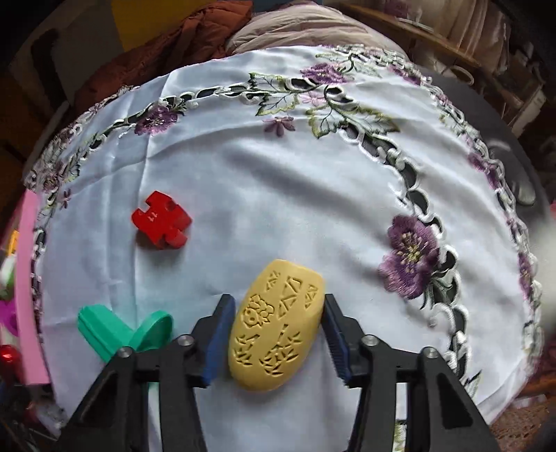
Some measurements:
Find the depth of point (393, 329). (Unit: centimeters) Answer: about 11.4 centimeters
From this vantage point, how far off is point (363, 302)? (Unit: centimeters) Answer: about 12.2 centimeters
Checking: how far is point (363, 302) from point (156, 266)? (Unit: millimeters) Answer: about 142 millimeters
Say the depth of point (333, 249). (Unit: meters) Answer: about 0.134 meters
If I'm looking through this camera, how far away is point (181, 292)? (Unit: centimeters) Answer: about 13.0 centimeters
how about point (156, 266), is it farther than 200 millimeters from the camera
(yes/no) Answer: no
